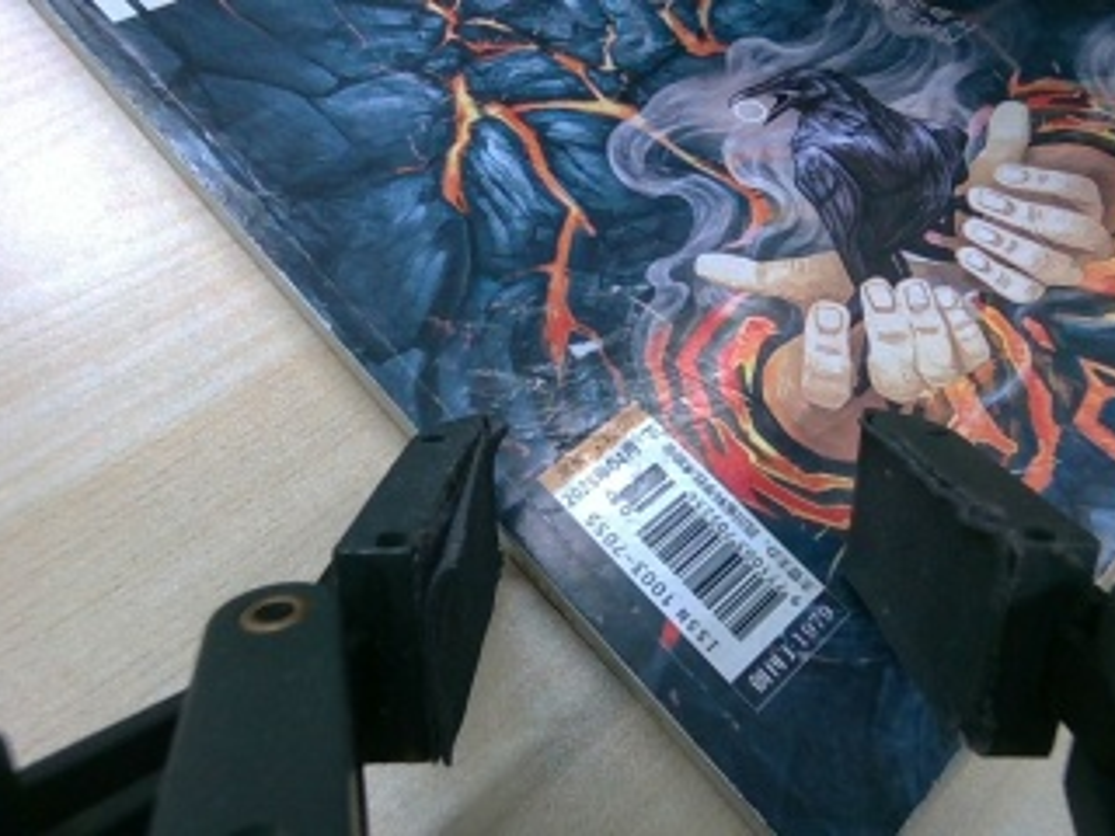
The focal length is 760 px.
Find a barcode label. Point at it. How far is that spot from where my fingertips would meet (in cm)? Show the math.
Where the fingertips would meet: at (681, 468), depth ≈ 11.4 cm
Barcode label: at (681, 534), depth ≈ 9.7 cm
Ahead = object depth - fingertip depth = 9.7 - 11.4 = -1.7 cm
Right of the fingertips ≈ -0.1 cm
Down from the fingertips ≈ 0.7 cm
Straight-line distance = √(ahead² + right² + down²) = √((-1.7)² + (-0.1)² + 0.7²) = 1.8 cm
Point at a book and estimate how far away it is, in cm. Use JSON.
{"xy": [587, 210], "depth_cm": 13.2}
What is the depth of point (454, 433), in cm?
9.3
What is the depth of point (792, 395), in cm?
10.8
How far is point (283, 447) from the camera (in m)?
0.12
